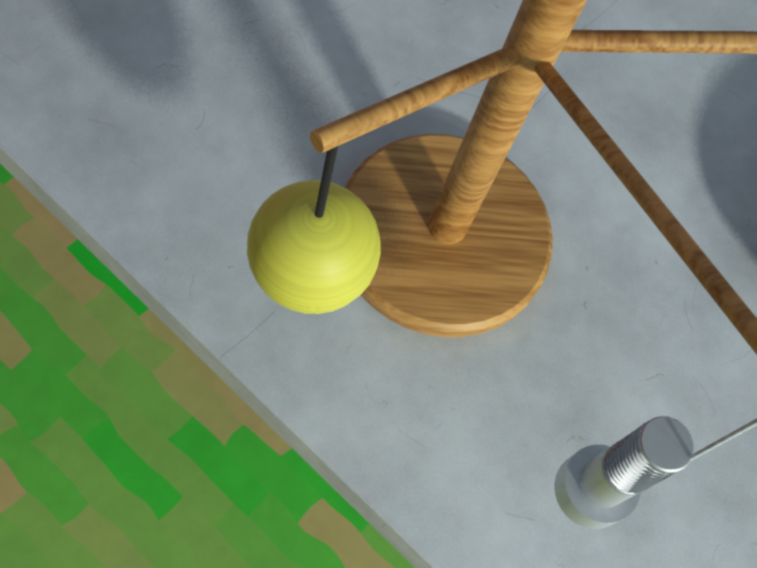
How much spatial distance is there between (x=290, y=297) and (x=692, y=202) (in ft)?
0.908

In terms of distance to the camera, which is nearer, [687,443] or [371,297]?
[687,443]

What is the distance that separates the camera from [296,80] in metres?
0.576

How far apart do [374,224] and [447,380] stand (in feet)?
0.406

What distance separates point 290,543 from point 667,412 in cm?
83.9

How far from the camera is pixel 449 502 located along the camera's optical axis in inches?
19.47

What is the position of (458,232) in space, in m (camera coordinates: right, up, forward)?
(0.041, 0.026, 0.521)

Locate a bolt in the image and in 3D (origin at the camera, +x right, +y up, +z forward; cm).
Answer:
(620, 472), at (8.6, -6.7, 36.4)

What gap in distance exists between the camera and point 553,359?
53.2 centimetres

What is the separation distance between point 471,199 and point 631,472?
174 millimetres

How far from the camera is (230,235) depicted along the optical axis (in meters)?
0.533

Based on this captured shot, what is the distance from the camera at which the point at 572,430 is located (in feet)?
1.700

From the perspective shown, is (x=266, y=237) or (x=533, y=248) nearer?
(x=266, y=237)

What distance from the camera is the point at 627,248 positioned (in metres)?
0.565

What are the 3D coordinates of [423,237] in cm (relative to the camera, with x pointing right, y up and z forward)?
(2.4, 2.5, 53.3)

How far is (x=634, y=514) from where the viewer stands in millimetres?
506

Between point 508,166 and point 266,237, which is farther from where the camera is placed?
point 508,166

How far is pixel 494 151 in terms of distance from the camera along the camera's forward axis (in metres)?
0.447
